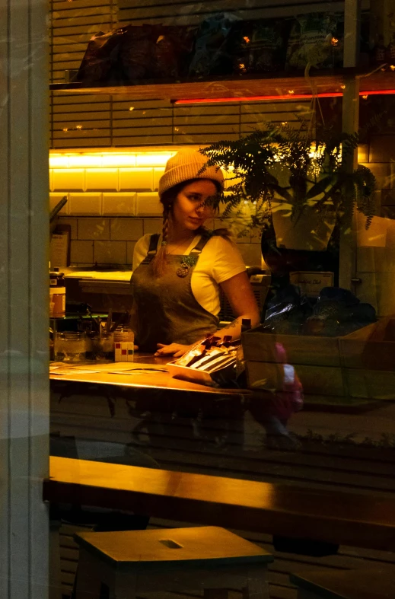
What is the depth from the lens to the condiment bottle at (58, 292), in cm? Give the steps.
Edges: (57, 268), (57, 318)
Physical size across the view ≈ 12.3 cm
Size in the image = 318 - 268 = 50 px
Focal length ≈ 1650 px
Distance from the camera = focal length · physical size / size in the image = 1650 · 12.3 / 50 = 405.9 cm
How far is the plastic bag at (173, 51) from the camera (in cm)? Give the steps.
Edges: (173, 26), (173, 82)
Physical size across the view ≈ 14.9 cm
Size in the image = 82 - 26 = 56 px
Distance from the camera = focal length · physical size / size in the image = 1650 · 14.9 / 56 = 439.0 cm
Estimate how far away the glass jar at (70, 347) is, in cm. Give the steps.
Edges: (53, 347), (87, 347)
Physical size across the view ≈ 8.6 cm
Size in the image = 87 - 53 = 34 px
Distance from the camera = focal length · physical size / size in the image = 1650 · 8.6 / 34 = 417.4 cm
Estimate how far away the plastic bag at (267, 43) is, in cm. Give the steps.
Edges: (263, 19), (263, 74)
Physical size across the view ≈ 13.9 cm
Size in the image = 74 - 19 = 55 px
Distance from the camera = focal length · physical size / size in the image = 1650 · 13.9 / 55 = 417.0 cm
